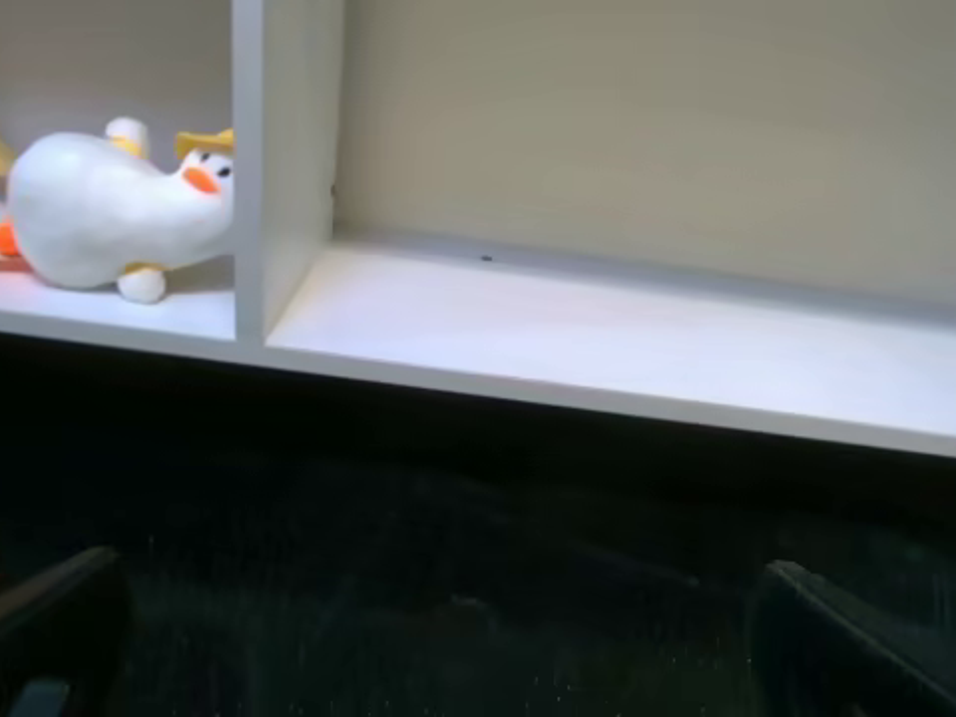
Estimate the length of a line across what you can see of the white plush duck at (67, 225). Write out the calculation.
True span: about 7.4 cm
Endpoints: (61, 285), (77, 135)
Span in the image = sqrt((77 - 61)^2 + (285 - 135)^2) = 151 px
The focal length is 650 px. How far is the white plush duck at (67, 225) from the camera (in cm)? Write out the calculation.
Depth = focal length * true span / span in the image = 650 * 7.4 / 151 = 31.9 cm
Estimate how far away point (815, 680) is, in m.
0.081
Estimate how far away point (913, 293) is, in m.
0.497
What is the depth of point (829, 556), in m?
0.357
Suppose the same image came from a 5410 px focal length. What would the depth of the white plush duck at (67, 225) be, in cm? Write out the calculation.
Depth = focal length * true span / span in the image = 5410 * 7.4 / 151 = 265.1 cm
